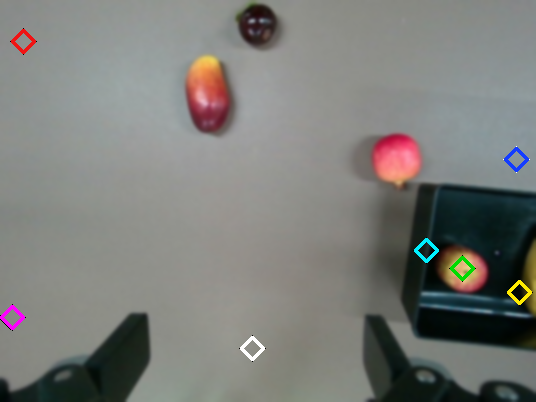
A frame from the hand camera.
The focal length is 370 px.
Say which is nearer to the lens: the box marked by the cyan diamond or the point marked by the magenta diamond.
box marked by the cyan diamond

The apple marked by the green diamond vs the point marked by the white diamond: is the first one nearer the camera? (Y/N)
Y

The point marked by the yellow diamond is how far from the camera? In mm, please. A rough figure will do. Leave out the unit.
638

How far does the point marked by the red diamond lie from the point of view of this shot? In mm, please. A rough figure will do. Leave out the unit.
636

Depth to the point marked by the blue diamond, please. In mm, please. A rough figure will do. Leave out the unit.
597

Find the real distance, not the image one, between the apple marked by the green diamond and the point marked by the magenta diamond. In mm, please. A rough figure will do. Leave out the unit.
828

